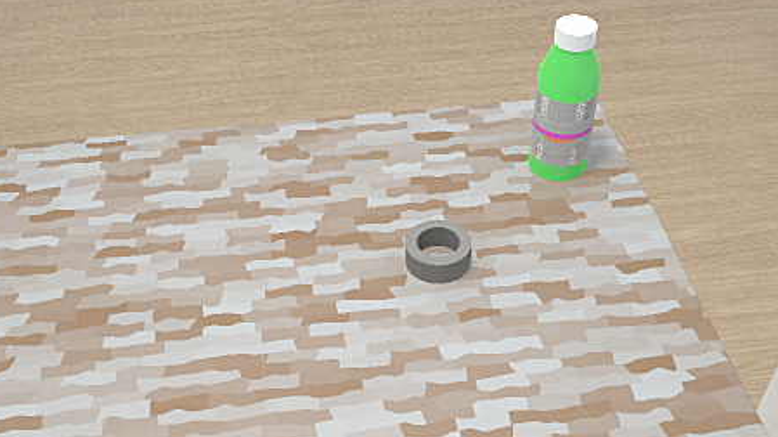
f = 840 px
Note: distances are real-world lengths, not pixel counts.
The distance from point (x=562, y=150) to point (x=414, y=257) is 6.3 inches.
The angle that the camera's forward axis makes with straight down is 49 deg.
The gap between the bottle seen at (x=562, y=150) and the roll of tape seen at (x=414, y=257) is 4.2 inches.
